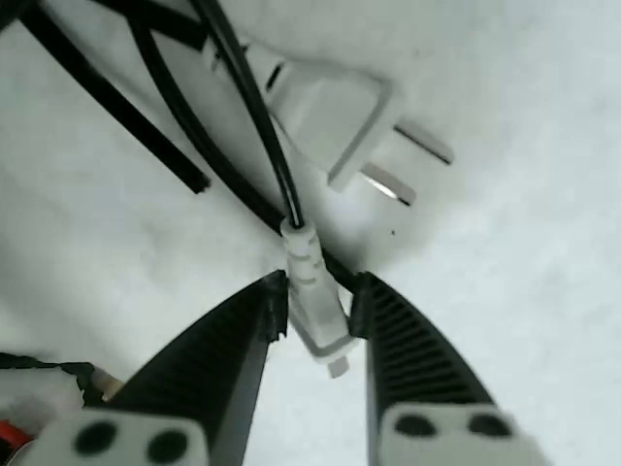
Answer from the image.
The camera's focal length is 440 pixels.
Compare the depth of the white held plug at (x=315, y=315) and point (x=72, y=386); which is closer to the camera?
white held plug at (x=315, y=315)
Compare the depth of point (x=467, y=20) and point (x=61, y=302); which is closer to the camera?
point (x=467, y=20)
Compare the depth of point (x=353, y=289) and point (x=158, y=62); which is closer to the camera?
point (x=158, y=62)
Is it more than 5.2cm from the camera to point (x=386, y=23)?
Yes.
Based on this photo, what's the distance between the white held plug at (x=315, y=315) and point (x=467, y=20), in centimeters? Number only.
8
Estimate depth: point (x=520, y=107). Use centimeters. Number only.
9
Tell me how far it is between point (x=72, y=386) and point (x=520, y=107). Use centimeters. Number only.
20
